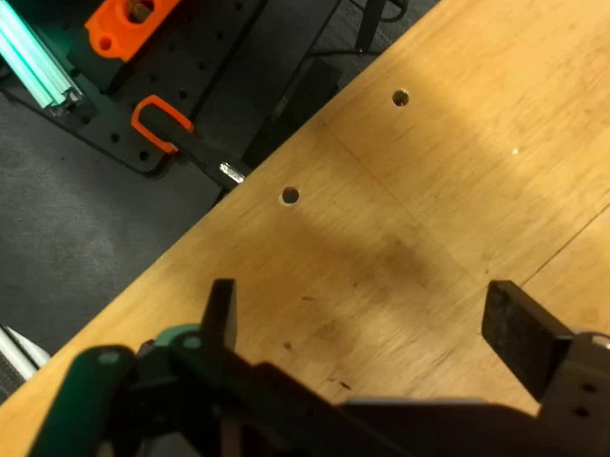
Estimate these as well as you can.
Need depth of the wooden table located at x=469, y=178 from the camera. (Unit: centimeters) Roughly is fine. 25 centimeters from the camera.
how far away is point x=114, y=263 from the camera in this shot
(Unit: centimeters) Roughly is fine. Roughly 33 centimeters.
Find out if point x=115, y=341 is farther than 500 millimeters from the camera No
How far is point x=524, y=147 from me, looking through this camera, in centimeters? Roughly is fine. It's 26 centimeters away.
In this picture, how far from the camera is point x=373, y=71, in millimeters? 255 millimeters or so.
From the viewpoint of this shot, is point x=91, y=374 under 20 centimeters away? Yes
